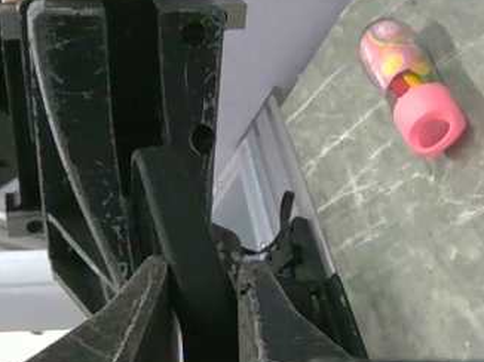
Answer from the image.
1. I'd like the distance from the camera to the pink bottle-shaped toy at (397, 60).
47.5 centimetres
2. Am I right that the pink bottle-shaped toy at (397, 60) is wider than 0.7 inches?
Yes
